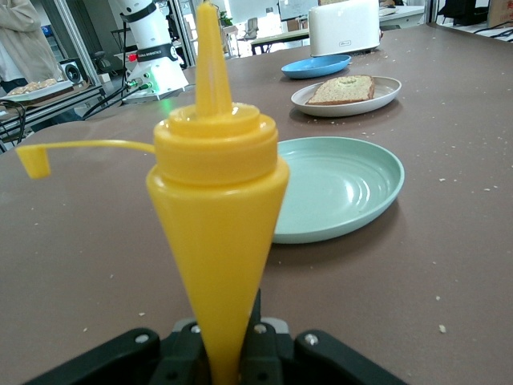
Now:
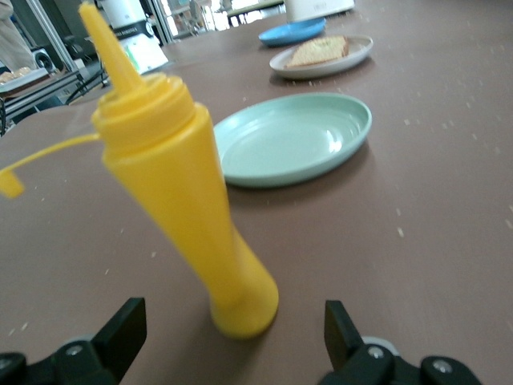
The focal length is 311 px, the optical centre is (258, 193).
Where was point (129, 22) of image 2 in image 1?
[154, 44]
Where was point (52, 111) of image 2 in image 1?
[68, 125]
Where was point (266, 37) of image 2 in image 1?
[289, 69]
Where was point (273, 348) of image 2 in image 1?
out of view
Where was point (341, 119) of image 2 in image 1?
[367, 168]
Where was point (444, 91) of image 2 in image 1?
[482, 147]
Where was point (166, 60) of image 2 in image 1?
[186, 83]
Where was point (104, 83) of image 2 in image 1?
[123, 100]
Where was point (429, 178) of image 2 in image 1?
[473, 254]
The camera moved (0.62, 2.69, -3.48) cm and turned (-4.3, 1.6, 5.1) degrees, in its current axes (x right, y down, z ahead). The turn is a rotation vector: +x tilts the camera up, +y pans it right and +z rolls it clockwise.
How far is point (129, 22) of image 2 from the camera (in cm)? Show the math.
Match in image 1: (154, 44)
Lens distortion: small
With the camera's turn undone = (154, 44) rotated by (4.3, -1.6, -5.1) degrees = (125, 23)
Shift in x = 125 - 129 = -4 px, too small to triangulate
Estimated depth: about 98.1 cm
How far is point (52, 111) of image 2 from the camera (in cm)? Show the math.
Match in image 1: (68, 125)
Lens distortion: small
With the camera's turn undone = (68, 125) rotated by (4.3, -1.6, -5.1) degrees = (46, 117)
Shift in x = 46 - 52 = -6 px, too small to triangulate
Estimated depth: about 87.9 cm
